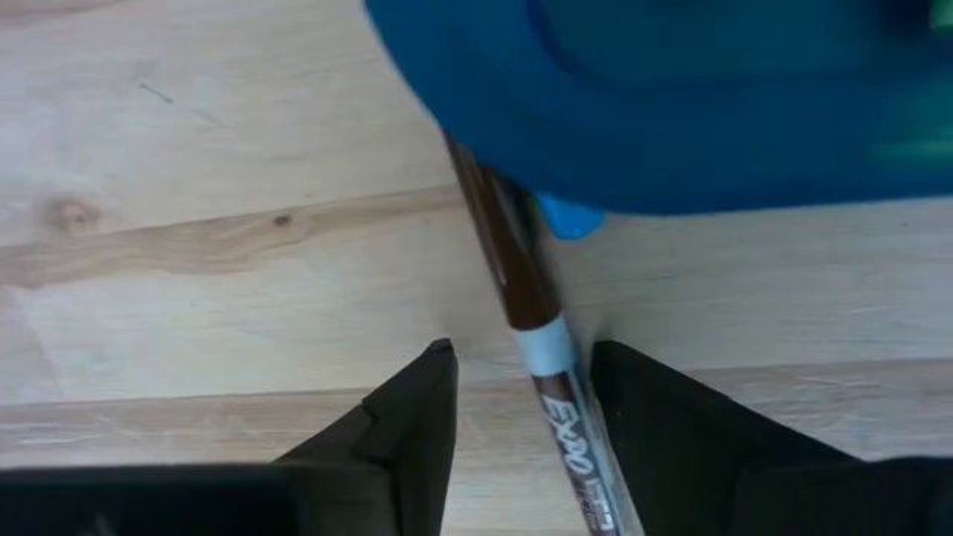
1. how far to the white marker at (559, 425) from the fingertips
The Euclidean distance from the gripper fingertips to the white marker at (559, 425) is 1.6cm.
